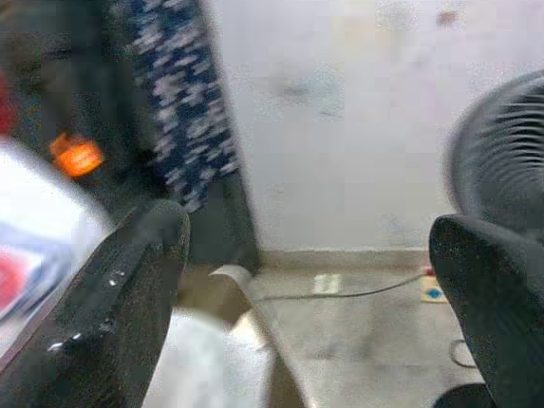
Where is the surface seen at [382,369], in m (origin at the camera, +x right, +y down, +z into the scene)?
(0.295, 0.444, 1.030)

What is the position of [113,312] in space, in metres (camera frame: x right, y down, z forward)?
(-0.025, 0.017, 0.061)

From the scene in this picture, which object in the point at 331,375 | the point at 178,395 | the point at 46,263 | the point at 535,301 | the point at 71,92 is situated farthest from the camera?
the point at 331,375

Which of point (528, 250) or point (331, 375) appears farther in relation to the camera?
point (331, 375)

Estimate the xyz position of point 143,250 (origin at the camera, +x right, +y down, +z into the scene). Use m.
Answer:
(-0.024, 0.009, 0.073)

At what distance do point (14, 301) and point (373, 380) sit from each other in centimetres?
93.0

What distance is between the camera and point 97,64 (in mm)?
827

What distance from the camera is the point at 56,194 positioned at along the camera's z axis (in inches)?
15.45

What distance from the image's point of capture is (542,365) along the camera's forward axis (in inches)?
2.40

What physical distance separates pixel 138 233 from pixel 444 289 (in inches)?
2.89

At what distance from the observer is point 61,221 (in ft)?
1.19

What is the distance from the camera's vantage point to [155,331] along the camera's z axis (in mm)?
80

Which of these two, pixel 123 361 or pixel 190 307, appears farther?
pixel 190 307

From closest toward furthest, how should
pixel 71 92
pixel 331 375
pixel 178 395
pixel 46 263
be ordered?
pixel 178 395 → pixel 46 263 → pixel 71 92 → pixel 331 375

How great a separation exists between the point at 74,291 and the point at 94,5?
93.9 centimetres

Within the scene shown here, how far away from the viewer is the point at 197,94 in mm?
1081

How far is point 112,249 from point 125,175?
2.884 ft

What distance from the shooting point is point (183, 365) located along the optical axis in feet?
0.85

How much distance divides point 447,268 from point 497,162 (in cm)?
48.2

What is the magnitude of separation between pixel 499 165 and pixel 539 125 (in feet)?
0.21

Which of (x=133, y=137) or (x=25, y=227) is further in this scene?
(x=133, y=137)

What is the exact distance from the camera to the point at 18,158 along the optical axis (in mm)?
412

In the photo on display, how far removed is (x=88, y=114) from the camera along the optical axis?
32.15 inches
